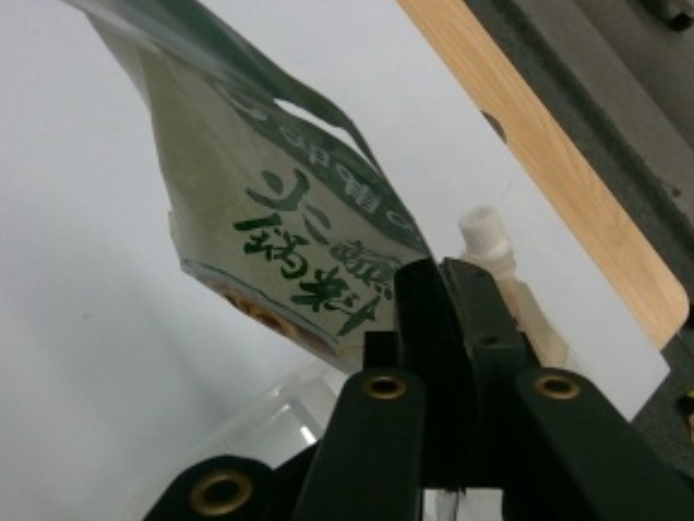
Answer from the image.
Give the 3D distance separating the spot at (527, 121) and the spot at (8, 42).
Roughly 40.1cm
Need to know the nearer one: the spot at (8, 42) or the spot at (68, 471).
The spot at (68, 471)
Find which of the spot at (85, 181) and the spot at (390, 6) lies farther from the camera.
The spot at (390, 6)
Camera distance of the spot at (176, 282)?
Roughly 32.8cm
Determine whether the spot at (527, 121) is positioned at a distance of less than 100cm from the camera.
Yes
I want to know how far the spot at (37, 358) is from the camera.
Roughly 29.6cm
